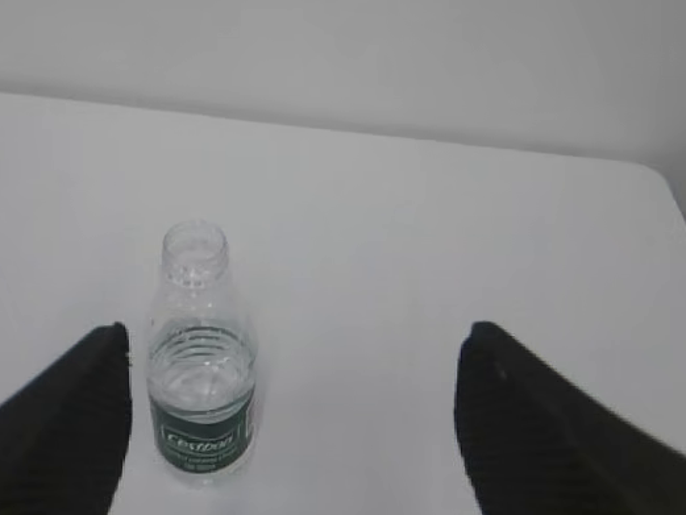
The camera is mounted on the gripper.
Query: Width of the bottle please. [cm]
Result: 5.3 centimeters
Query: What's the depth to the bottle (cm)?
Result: 31.3 centimeters
